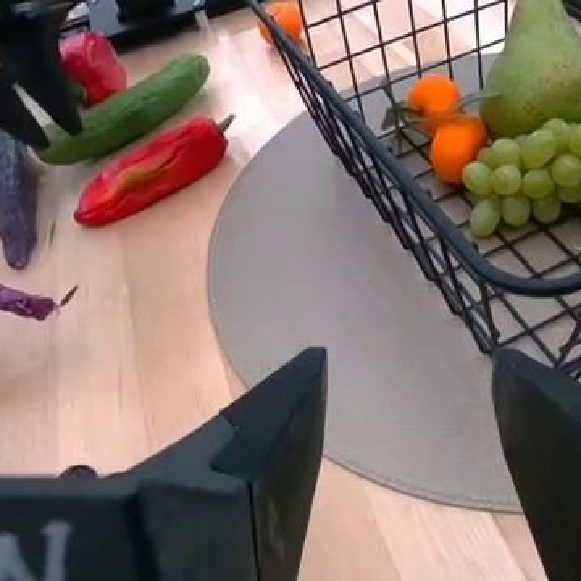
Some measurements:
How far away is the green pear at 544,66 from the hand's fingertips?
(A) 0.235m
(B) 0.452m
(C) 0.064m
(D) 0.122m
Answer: (A)
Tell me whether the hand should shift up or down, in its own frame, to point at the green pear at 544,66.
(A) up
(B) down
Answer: (A)
